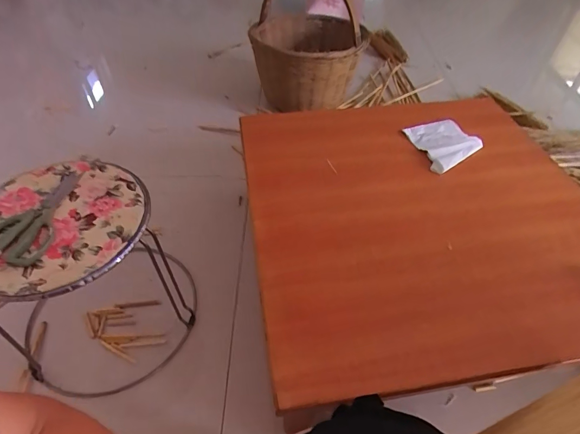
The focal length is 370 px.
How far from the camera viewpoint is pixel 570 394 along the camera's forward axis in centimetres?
47.0

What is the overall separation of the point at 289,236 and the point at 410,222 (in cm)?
22.7

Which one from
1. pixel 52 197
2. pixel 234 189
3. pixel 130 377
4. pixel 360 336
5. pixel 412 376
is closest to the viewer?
pixel 412 376

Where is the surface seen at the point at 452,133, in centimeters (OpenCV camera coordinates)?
(39.8, -20.5, 90.5)

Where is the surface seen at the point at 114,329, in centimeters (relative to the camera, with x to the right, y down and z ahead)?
(-38.5, 24.7, 81.1)

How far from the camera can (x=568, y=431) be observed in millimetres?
404

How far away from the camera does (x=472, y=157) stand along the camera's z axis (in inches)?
33.11

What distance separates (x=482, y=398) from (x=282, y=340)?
45.3 cm

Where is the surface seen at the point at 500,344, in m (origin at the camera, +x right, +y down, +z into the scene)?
(0.304, 0.185, 0.537)

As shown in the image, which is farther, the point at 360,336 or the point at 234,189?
the point at 234,189

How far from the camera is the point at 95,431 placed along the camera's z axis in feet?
0.932

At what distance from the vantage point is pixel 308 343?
53.6 centimetres

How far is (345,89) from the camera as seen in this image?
52.73 inches

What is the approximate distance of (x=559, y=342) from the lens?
54.0cm

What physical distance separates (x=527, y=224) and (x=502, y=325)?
24.3 cm

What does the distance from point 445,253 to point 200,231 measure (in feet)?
2.311

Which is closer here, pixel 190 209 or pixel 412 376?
pixel 412 376

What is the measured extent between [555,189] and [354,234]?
1.476ft

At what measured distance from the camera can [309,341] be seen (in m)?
0.538

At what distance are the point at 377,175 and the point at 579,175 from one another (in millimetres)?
820

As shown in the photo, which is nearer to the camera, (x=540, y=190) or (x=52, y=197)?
(x=52, y=197)

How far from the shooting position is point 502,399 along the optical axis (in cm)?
70.7

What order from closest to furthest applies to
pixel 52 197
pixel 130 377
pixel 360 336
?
pixel 360 336
pixel 52 197
pixel 130 377
